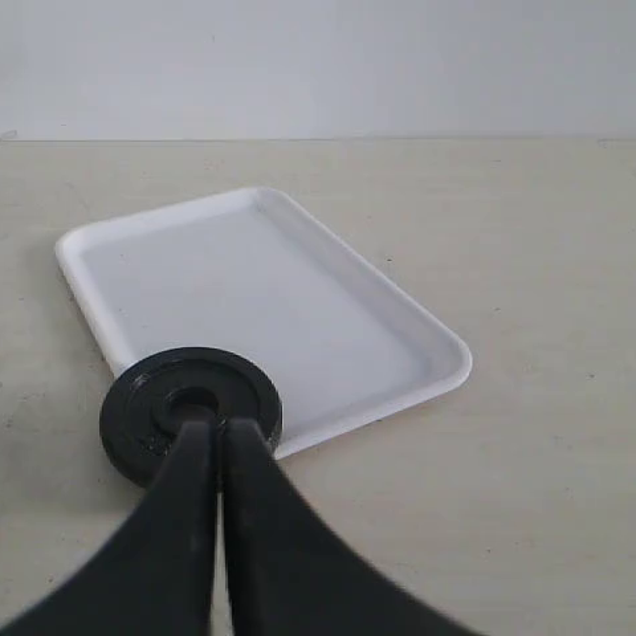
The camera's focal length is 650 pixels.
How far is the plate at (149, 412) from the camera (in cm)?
34.2
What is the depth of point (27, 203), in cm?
56.7
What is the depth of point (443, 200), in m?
0.57
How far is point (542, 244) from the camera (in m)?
0.51
